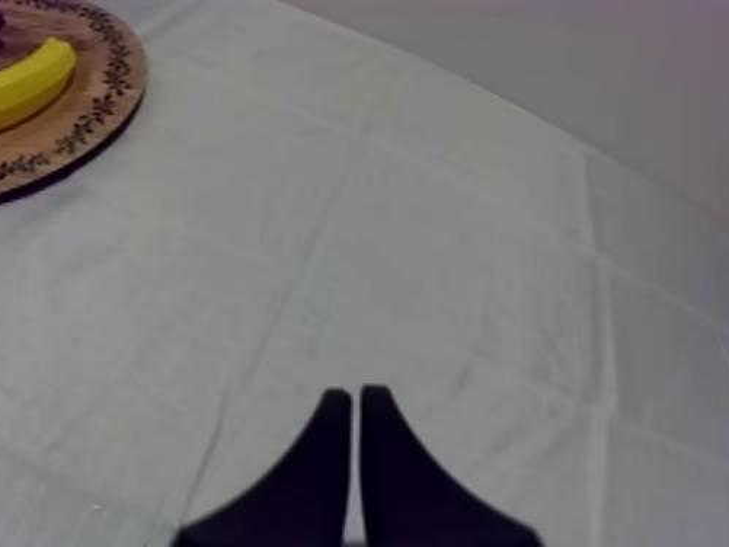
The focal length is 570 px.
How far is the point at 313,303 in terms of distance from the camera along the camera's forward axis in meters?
0.34

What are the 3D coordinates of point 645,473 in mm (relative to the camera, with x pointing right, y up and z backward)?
(177, -127, -309)

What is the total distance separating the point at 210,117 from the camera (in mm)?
442

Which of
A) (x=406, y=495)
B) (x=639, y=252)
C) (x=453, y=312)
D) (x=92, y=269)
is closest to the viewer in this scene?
(x=406, y=495)

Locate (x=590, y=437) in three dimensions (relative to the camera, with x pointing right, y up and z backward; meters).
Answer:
(0.139, -0.101, -0.320)

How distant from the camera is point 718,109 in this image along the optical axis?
525 millimetres

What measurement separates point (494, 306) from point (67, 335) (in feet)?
0.89

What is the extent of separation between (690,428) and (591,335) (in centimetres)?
10.4

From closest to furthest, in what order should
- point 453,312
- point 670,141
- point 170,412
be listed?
point 170,412, point 453,312, point 670,141

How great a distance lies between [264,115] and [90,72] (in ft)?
0.54

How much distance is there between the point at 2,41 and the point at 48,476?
0.43m

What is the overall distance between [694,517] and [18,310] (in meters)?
0.43

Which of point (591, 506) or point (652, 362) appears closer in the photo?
point (591, 506)

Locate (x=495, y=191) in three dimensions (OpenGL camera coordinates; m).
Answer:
(0.112, 0.071, -0.473)

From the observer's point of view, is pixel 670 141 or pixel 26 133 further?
pixel 670 141

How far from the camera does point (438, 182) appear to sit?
0.46 meters

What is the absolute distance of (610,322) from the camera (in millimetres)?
403

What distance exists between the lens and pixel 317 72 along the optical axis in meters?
0.52

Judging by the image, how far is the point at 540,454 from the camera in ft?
0.99

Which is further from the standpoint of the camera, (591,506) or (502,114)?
(502,114)

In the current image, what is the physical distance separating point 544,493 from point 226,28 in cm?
52.2

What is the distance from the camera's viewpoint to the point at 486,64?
58.4 centimetres

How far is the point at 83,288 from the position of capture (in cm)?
30.7
